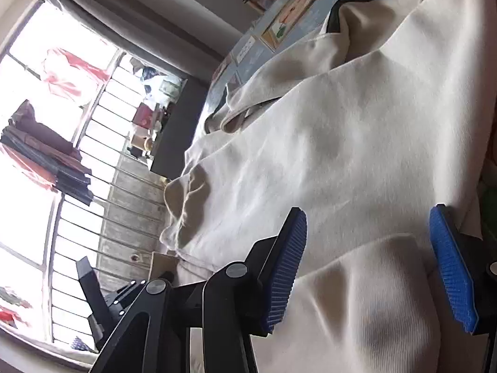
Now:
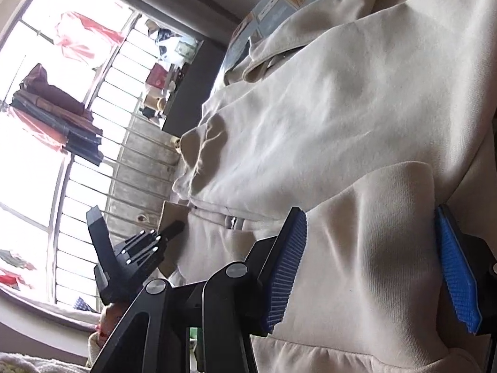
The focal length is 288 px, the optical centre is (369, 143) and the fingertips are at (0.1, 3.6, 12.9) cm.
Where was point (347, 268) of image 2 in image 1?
[337, 337]
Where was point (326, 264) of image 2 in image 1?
[314, 332]
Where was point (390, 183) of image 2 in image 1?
[376, 261]
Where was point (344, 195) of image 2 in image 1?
[328, 269]
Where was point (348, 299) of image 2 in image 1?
[338, 366]
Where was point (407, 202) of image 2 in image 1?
[396, 279]
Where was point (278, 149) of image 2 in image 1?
[257, 210]
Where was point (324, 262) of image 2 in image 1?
[313, 330]
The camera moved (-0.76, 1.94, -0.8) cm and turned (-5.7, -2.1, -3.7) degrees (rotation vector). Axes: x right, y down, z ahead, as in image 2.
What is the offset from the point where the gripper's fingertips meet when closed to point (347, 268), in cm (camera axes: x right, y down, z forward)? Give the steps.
Match in image 1: (337, 337)
Lens distortion: too large to triangulate
Depth by eye ≈ 13.2 cm
Right of the camera ≈ -1.1 cm
Down from the camera ≈ 6.2 cm
From the fingertips = (right, down, depth) − fingertips = (-1.1, 6.2, 13.2) − (0.1, 3.6, 12.9) = (-1.2, 2.6, 0.3) cm
Between the fingers? no
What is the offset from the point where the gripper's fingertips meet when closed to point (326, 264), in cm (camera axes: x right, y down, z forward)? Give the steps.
Match in image 1: (314, 332)
Lens distortion: too large to triangulate
Depth by eye ≈ 14.4 cm
Right of the camera ≈ -2.3 cm
Down from the camera ≈ 6.6 cm
From the fingertips = (right, down, depth) − fingertips = (-2.3, 6.6, 14.4) − (0.1, 3.6, 12.9) = (-2.4, 3.0, 1.5) cm
Between the fingers? no
